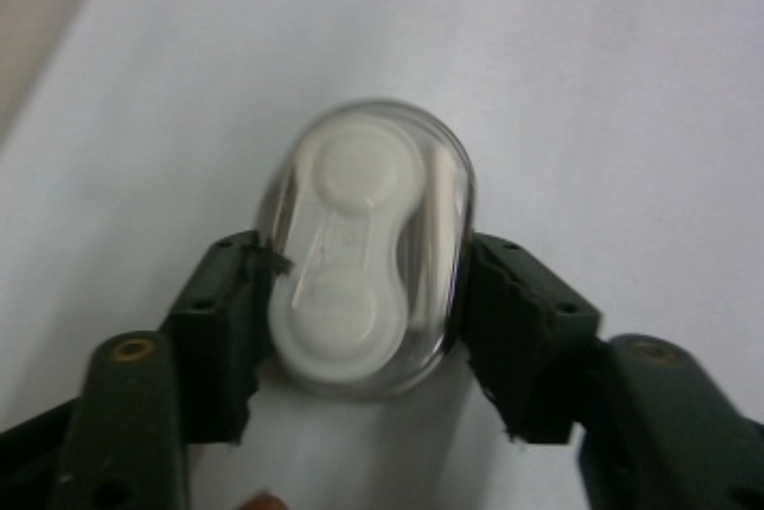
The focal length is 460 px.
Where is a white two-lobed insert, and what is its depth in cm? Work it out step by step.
Location: (338, 301)
Edge pixels: (329, 380), (364, 115)
Size in the image = √((364 - 329)² + (380 - 115)²) = 267 px
Physical size ≈ 5.0 cm
Distance from the camera = focal length · physical size / size in the image = 460 · 5.0 / 267 = 8.6 cm
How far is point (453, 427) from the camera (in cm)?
9.9
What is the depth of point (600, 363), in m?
0.07
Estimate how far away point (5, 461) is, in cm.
6.1
